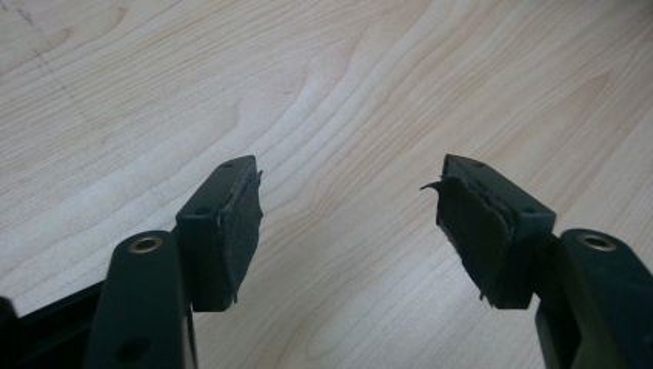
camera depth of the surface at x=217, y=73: 20.0 cm
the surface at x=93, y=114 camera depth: 17.7 cm
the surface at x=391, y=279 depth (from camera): 17.1 cm
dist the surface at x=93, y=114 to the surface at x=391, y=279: 18.0 cm
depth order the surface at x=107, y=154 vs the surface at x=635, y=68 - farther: the surface at x=635, y=68
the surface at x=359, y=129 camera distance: 20.1 cm
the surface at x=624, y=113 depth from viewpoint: 24.4 cm
